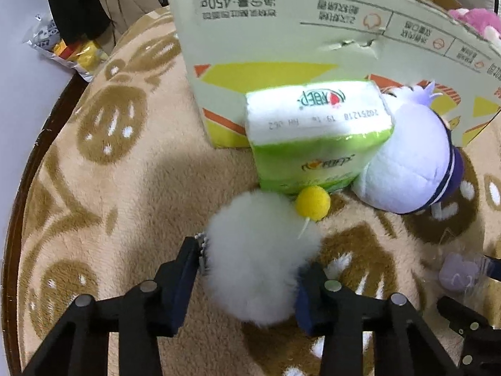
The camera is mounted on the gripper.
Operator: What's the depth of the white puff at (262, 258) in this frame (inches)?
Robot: About 3.6 in.
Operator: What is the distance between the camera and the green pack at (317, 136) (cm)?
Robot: About 6.9 cm.
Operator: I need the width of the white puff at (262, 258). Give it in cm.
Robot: About 4.5 cm.
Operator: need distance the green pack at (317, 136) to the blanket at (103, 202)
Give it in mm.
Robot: About 167 mm.
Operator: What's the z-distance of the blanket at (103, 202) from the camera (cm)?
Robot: About 16.2 cm.
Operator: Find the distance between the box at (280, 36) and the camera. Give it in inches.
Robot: About 2.8 in.
